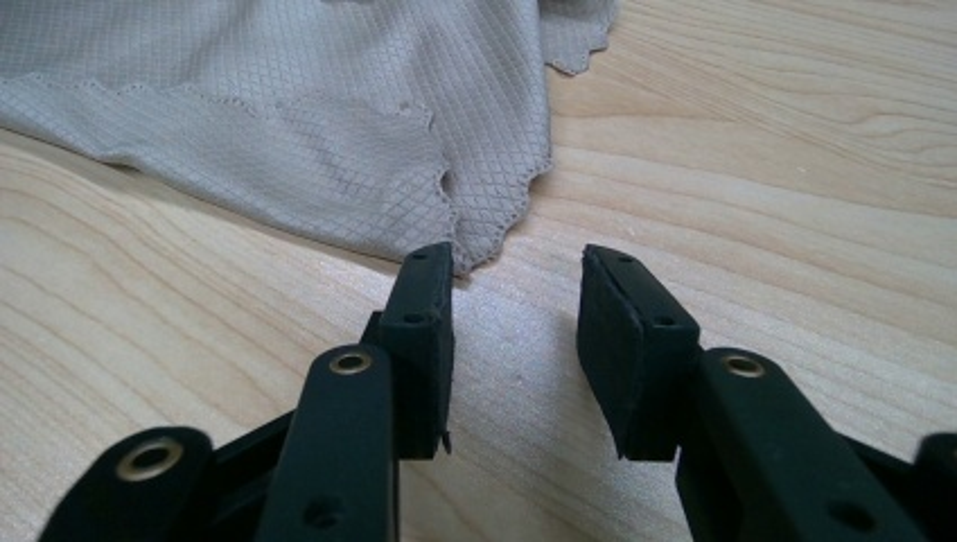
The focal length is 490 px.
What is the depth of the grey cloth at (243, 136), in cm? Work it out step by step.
Real size ≈ 14.5 cm
Edge pixels: (34, 136), (547, 136)
Size in the image = 547 - 34 = 513 px
Depth = focal length · real size / size in the image = 490 · 14.5 / 513 = 13.8 cm
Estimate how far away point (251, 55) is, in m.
0.155
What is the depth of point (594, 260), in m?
0.088
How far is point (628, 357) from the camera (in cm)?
7.2
